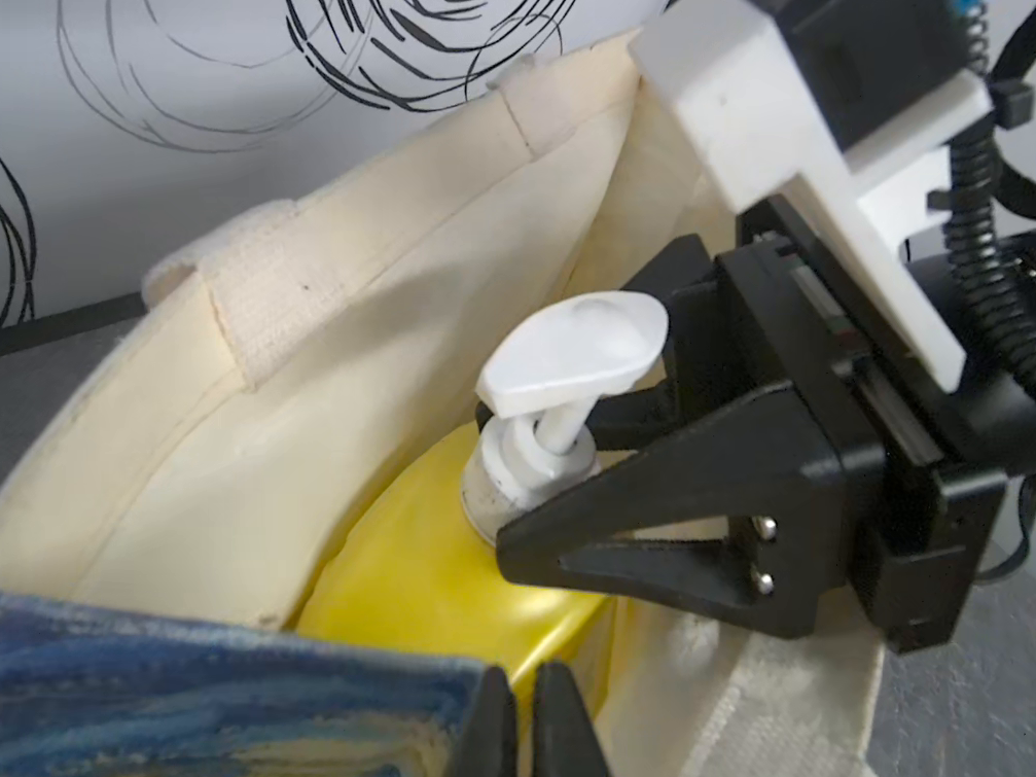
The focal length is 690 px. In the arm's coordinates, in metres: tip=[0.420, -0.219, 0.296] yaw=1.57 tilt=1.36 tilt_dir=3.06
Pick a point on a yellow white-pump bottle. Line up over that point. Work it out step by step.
Yellow white-pump bottle: at (498, 470)
Going straight down, the gripper lands: below the image
Gap right in the image ≈ 0.007 m
Gap up in the image ≈ 0.060 m
Image right, in the arm's axes = (cos(yaw), sin(yaw)) = (cos(1.57), sin(1.57)) = (0.001, 1.000)
Image up, in the arm's axes = (-sin(yaw), cos(yaw)) = (-1.000, 0.001)
Move = gap right * image right + gap up * image up = 0.007 * (0.001, 1.000) + 0.060 * (-1.000, 0.001) = (-0.060, 0.007) m
New position = tip + move = (0.420, -0.219) + (-0.060, 0.007) = (0.360, -0.212) m
Length of the move = sqrt((-0.060)^2 + 0.007^2) = 0.060 m
Lined up before the move (within 0.02 m)? 0.060 >= 0.02, so no
